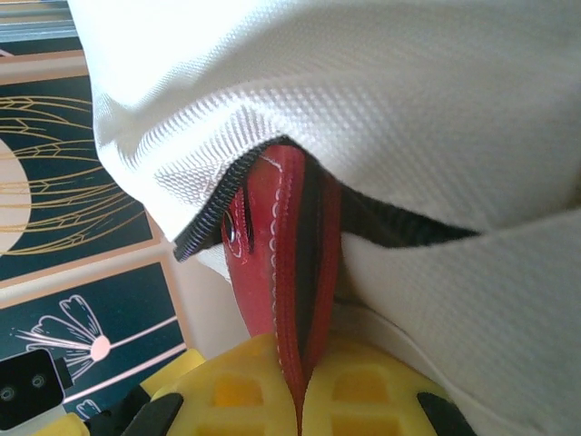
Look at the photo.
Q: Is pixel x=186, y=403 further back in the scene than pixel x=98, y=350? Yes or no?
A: No
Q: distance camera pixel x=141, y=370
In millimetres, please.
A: ~631mm
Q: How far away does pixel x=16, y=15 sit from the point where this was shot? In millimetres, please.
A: ~562mm
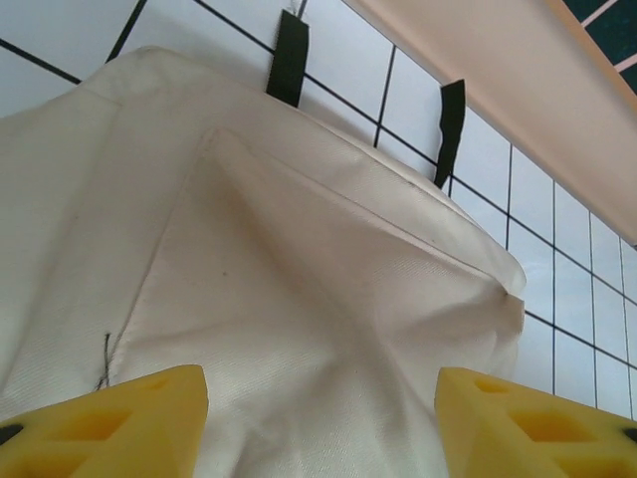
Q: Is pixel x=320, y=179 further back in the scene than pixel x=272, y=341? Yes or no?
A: Yes
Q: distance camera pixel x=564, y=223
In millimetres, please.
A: ~517mm
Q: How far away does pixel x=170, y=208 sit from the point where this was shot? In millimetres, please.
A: ~174mm
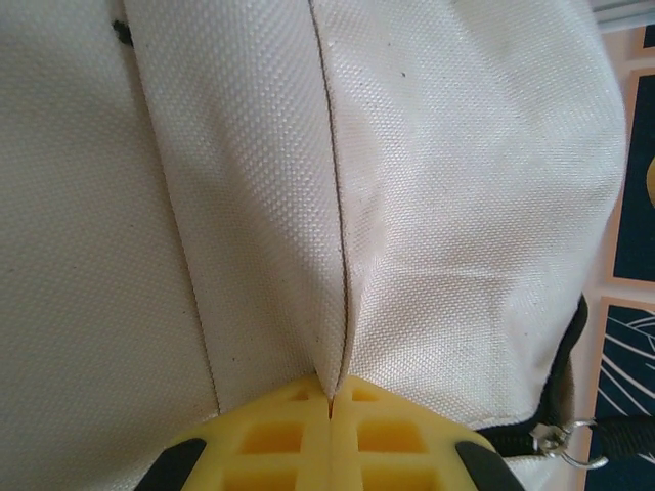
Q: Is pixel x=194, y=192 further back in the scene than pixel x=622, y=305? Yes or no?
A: No
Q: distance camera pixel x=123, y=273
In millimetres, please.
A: ~90mm
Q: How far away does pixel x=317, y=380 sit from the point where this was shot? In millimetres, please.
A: ~87mm
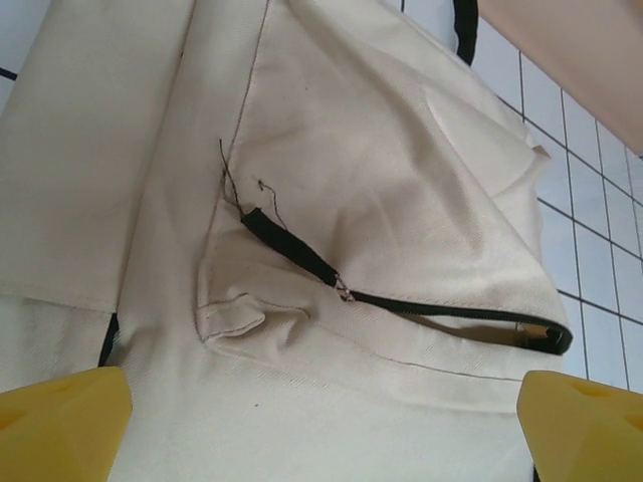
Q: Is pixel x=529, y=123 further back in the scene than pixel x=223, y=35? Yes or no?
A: Yes
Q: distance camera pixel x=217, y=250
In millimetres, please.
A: ~174mm
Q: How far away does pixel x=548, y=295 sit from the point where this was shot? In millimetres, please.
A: ~208mm
